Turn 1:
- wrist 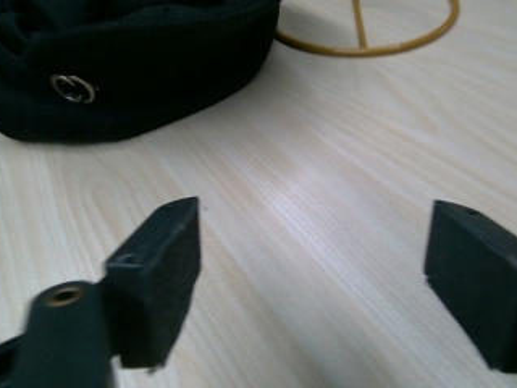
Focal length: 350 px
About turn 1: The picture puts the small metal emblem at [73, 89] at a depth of 20 centimeters.
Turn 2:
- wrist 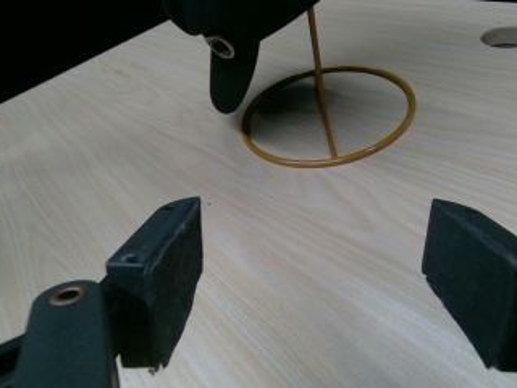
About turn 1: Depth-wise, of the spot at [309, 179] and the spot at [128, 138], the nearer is the spot at [309, 179].
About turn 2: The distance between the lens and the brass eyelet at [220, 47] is 25 centimeters.
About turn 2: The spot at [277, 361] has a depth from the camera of 18 centimeters.
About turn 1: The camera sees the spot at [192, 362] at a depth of 13 centimeters.
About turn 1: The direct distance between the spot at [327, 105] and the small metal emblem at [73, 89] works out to 15 centimeters.
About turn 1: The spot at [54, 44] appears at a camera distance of 18 centimeters.
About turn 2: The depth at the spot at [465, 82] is 30 centimeters.
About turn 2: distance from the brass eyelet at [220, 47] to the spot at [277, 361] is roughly 21 centimeters
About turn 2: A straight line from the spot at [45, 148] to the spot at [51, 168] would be 5 centimeters long.
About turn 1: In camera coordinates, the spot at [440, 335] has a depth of 13 centimeters.
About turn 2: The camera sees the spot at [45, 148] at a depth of 42 centimeters.
